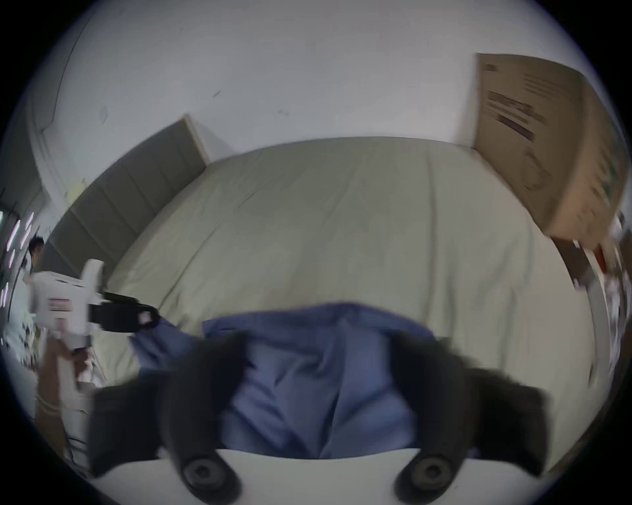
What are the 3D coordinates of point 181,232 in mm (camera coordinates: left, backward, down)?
(422, -488, -62)

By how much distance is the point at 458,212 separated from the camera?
33.4cm

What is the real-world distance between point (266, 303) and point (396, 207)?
32.5 cm

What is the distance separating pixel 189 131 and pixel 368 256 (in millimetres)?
1196

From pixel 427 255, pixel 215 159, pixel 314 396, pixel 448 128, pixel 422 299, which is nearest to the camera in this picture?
pixel 314 396

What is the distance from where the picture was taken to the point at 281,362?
0.21 meters

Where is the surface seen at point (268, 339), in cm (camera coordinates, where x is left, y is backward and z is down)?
(6.8, -24.6, 12.5)

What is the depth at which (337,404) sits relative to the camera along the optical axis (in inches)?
6.61

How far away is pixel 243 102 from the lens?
69.7cm

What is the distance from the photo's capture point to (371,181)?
456 mm

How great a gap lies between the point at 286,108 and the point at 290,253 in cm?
78.6

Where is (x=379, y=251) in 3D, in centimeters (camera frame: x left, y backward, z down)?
(-11.0, -31.1, -0.2)

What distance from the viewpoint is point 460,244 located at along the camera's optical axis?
0.28 metres

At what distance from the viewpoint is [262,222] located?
0.42m

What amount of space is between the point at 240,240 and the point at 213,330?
0.21m

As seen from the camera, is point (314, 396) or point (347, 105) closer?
point (314, 396)

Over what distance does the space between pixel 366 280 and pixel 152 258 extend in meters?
0.61

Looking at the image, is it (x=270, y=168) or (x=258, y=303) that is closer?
(x=258, y=303)

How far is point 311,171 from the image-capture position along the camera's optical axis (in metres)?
0.55

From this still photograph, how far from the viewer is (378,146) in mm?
622

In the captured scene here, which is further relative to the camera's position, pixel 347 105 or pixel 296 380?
pixel 347 105

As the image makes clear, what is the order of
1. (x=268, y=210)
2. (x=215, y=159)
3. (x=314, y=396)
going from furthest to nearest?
(x=215, y=159), (x=268, y=210), (x=314, y=396)

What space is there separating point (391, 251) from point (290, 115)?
0.83 meters
